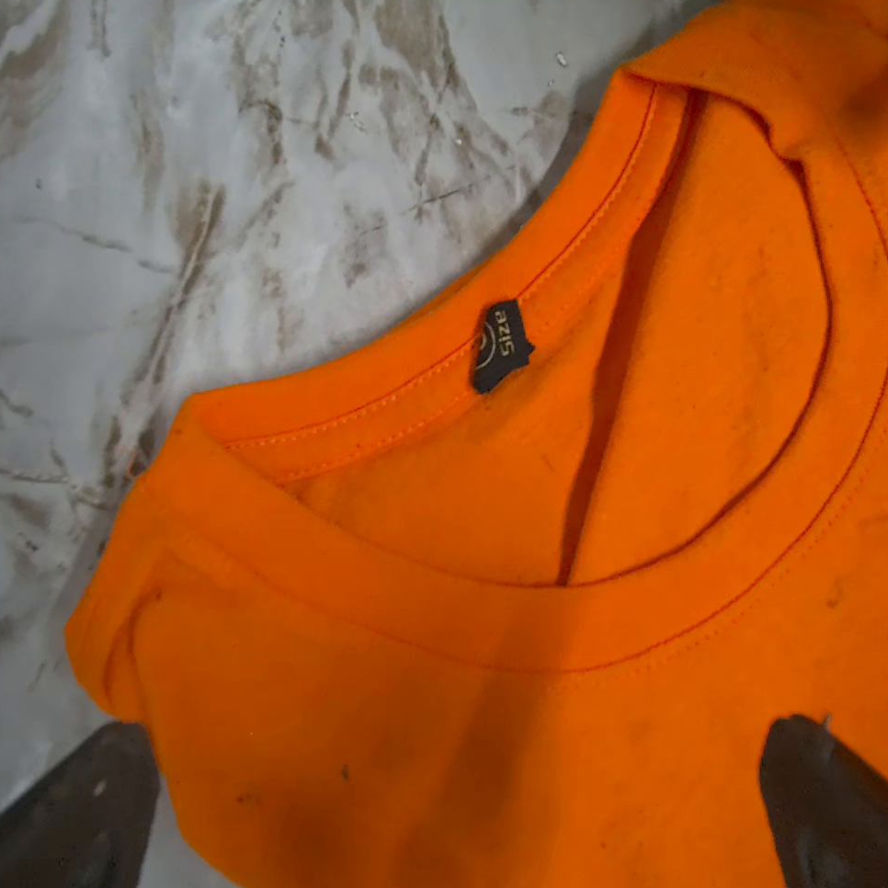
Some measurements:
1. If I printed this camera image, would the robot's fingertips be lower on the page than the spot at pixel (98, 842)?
no
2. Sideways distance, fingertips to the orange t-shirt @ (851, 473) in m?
0.093 m to the right
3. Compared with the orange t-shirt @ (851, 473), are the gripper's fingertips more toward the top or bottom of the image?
bottom
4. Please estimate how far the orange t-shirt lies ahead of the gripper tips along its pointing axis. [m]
0.063 m
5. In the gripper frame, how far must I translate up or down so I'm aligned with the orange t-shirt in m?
0.005 m up
